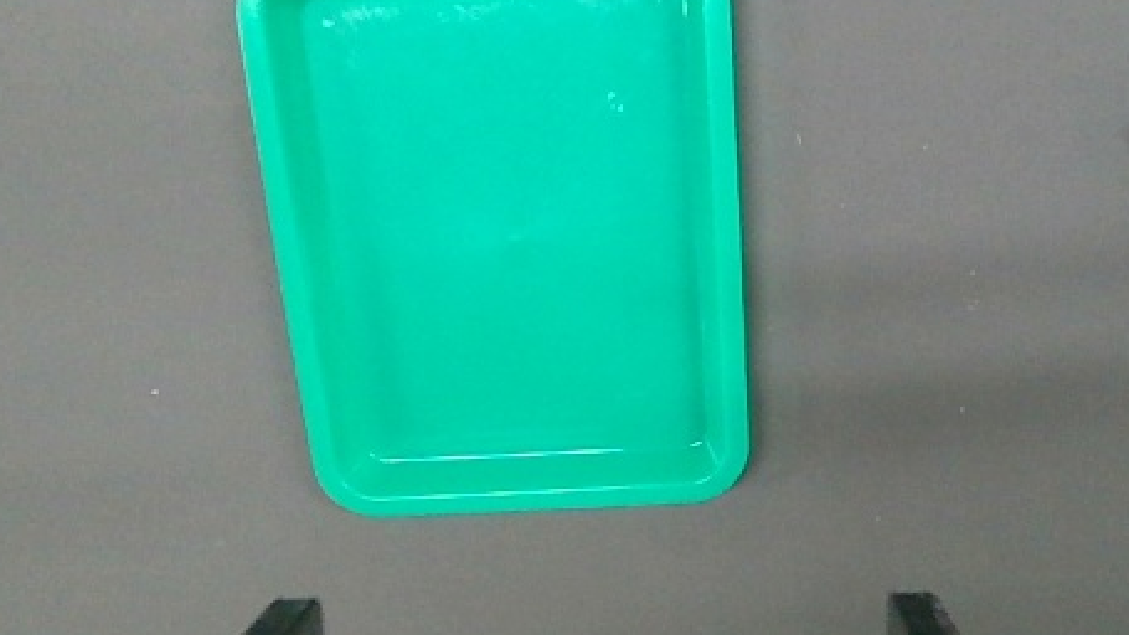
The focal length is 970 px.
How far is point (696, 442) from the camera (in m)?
0.600
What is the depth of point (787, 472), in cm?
60.9
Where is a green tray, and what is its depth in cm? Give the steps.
Pixel: (495, 117)
Edge pixels: (273, 238), (739, 208)
Apparent size = √((739 - 273)² + (238 - 208)²) = 467 px
Real size ≈ 26.3 cm
Depth = focal length · real size / apparent size = 970 · 26.3 / 467 = 54.6 cm
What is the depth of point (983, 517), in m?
0.616
